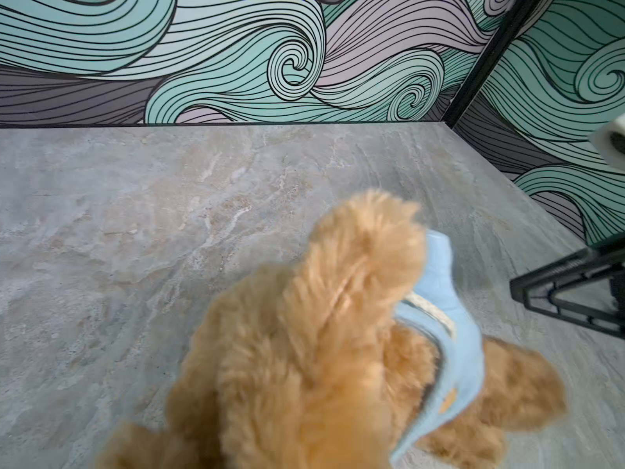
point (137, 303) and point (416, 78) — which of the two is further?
point (416, 78)

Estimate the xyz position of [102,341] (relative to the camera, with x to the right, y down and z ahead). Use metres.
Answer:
(-0.192, 0.091, 0.215)

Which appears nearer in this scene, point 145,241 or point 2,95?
point 145,241

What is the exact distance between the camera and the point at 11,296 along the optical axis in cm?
21.3

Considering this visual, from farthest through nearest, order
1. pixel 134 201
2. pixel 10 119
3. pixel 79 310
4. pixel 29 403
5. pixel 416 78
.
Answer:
pixel 416 78
pixel 10 119
pixel 134 201
pixel 79 310
pixel 29 403

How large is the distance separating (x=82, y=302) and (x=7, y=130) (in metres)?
0.30

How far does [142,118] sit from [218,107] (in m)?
0.14

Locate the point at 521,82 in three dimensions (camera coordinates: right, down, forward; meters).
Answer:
(0.464, -0.321, 0.664)

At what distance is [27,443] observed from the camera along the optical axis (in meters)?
0.16

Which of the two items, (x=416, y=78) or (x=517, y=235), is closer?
(x=517, y=235)

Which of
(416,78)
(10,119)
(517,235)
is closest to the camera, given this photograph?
(10,119)

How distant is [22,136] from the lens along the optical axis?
327mm

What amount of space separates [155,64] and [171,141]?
0.383ft

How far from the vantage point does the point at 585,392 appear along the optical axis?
34.0 cm

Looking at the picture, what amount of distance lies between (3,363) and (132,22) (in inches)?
16.60

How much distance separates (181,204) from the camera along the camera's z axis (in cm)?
33.5

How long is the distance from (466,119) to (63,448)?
0.94 meters

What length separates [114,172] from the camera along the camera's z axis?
33.6cm

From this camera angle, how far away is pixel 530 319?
0.39 m

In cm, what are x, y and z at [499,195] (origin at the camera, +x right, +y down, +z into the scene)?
(36.9, -7.2, 57.9)

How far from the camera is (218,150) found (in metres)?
0.42

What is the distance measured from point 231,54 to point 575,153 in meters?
0.70

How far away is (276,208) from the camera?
14.98 inches
